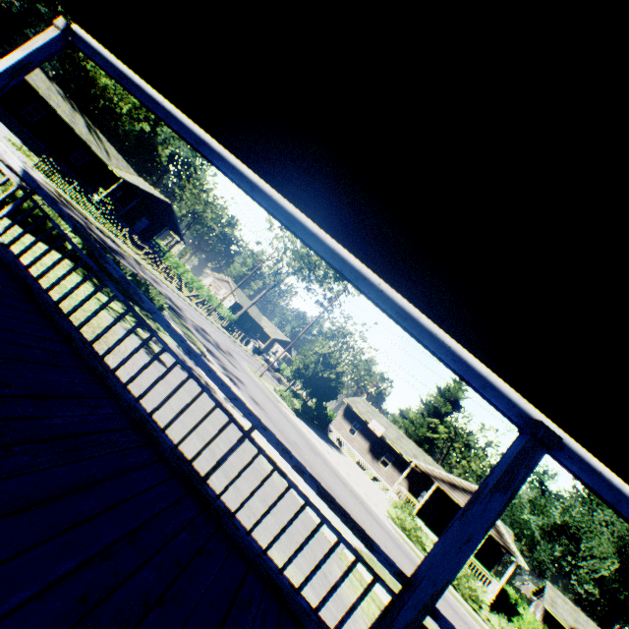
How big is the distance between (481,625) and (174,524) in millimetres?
22304

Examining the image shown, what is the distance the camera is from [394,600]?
3332mm

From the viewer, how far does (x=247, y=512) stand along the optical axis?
256 inches

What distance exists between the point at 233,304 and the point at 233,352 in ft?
105

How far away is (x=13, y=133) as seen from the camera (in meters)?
30.4

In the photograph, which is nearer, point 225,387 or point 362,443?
point 225,387

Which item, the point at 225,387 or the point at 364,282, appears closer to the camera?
the point at 225,387

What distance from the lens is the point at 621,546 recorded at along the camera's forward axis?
19.6 metres

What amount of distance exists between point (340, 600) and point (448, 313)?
22.5 ft

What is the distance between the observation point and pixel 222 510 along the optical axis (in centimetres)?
359

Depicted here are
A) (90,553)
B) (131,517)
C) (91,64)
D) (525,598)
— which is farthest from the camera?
(525,598)

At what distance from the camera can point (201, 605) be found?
2.47 metres

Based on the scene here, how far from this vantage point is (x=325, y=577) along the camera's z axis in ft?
22.9

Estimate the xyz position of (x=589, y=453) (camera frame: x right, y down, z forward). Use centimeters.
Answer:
(320, 162, 366)

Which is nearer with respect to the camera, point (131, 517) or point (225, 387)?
point (131, 517)

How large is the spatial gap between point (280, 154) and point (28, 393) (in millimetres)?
3530

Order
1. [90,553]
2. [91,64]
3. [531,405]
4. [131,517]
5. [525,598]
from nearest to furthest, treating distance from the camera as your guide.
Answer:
[90,553] → [131,517] → [531,405] → [91,64] → [525,598]

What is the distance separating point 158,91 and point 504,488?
7586 mm

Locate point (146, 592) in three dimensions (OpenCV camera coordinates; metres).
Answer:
(-1.17, 1.94, 2.20)

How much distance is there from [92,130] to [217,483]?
46876 millimetres

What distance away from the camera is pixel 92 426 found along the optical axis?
10.4 ft

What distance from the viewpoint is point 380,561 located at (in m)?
3.41

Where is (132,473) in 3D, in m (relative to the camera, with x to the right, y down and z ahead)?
(-1.78, 1.55, 3.07)
